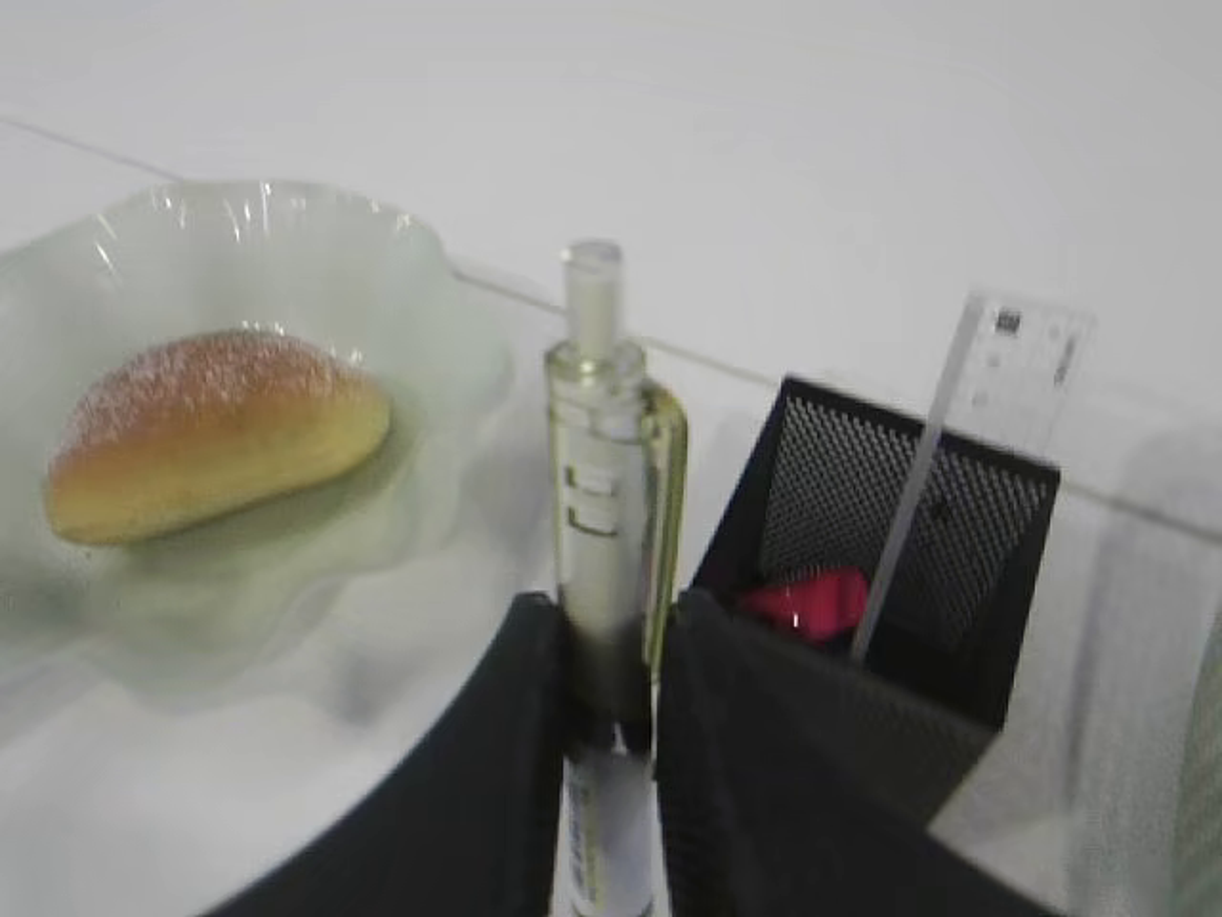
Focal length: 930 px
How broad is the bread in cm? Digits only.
6.0
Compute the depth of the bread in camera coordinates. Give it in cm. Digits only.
31.2
